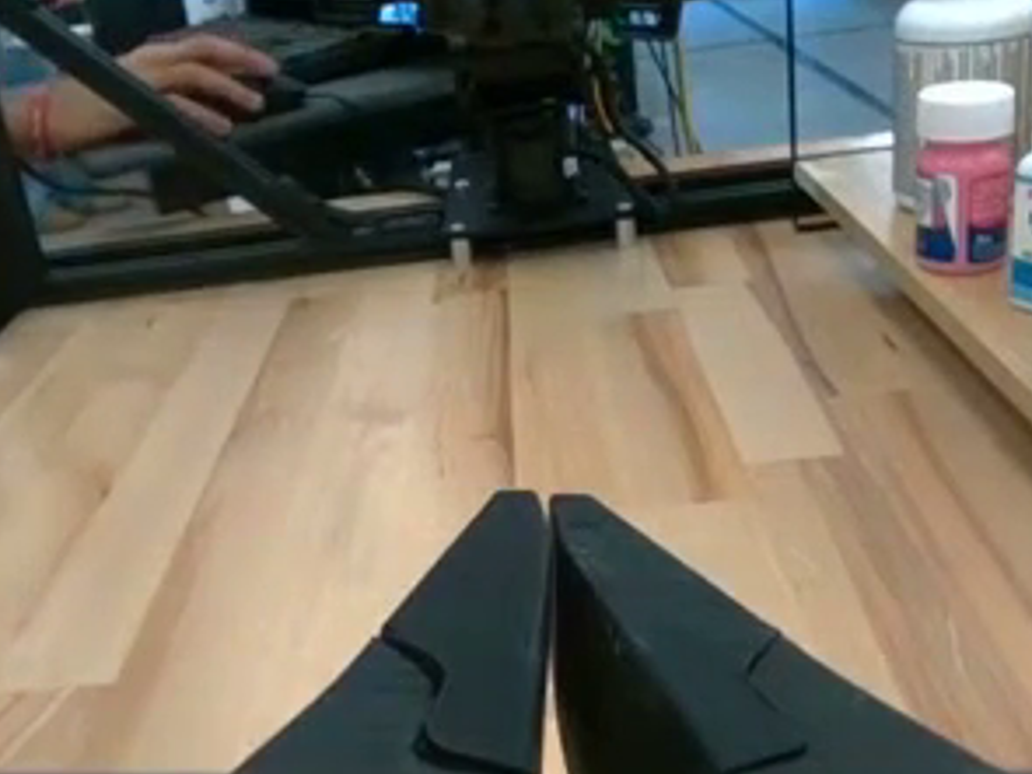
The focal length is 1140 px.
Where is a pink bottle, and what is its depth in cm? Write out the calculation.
Position in the image: (963, 120)
Endpoints: (965, 82), (965, 271)
Span in pixels = 271 - 82 = 189 px
Actual span ≈ 8.1 cm
Depth = focal length × actual span / span in pixels = 1140 × 8.1 / 189 = 48.9 cm
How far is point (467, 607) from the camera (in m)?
0.079
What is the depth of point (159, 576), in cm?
44.5
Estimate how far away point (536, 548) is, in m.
0.091
